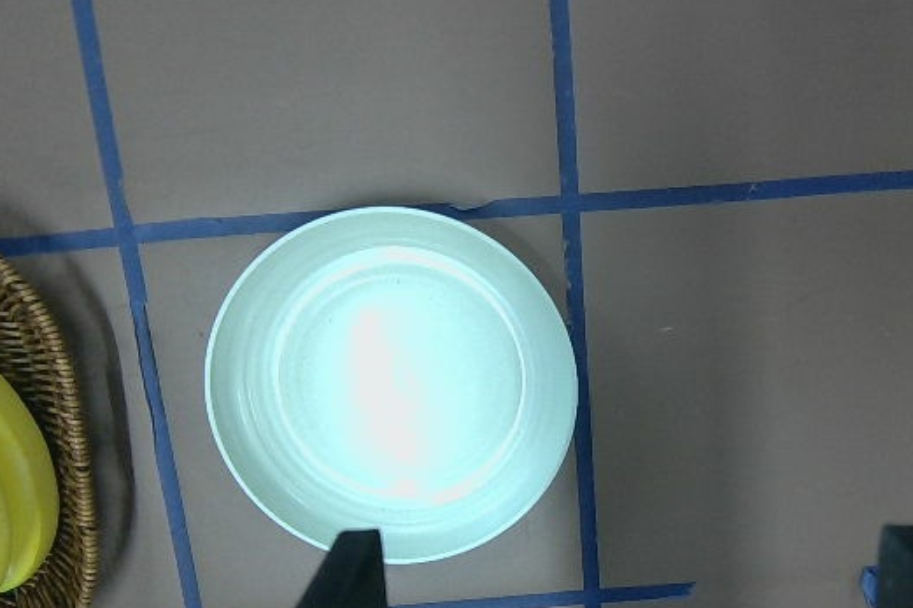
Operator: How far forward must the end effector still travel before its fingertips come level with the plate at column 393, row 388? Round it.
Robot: 29 cm ahead.
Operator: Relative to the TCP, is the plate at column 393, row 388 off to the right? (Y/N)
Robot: N
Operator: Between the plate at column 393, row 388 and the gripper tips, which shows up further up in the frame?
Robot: In the frame, the plate at column 393, row 388 appears further up.
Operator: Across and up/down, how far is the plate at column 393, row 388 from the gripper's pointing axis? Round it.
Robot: Shift 12 cm left and 4 cm down.
